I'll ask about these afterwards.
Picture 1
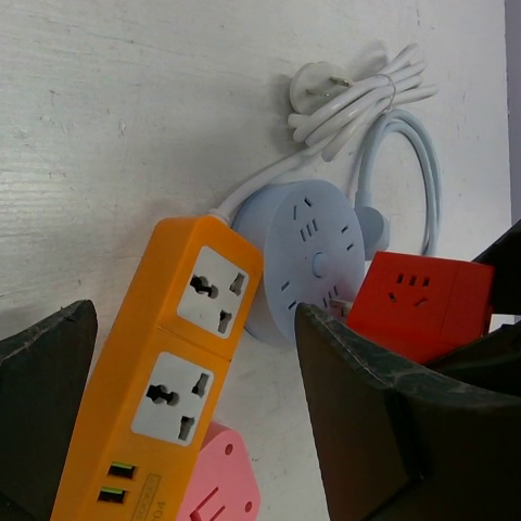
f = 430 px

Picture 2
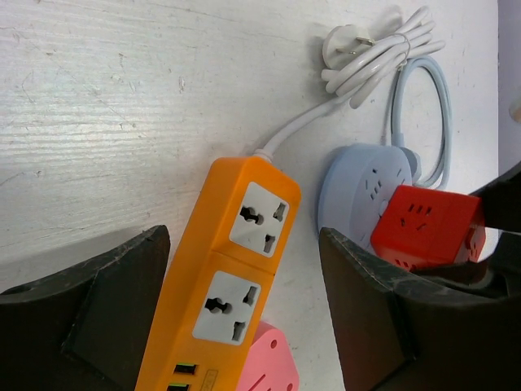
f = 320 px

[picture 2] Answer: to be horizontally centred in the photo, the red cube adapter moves left.
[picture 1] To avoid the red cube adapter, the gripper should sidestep left.
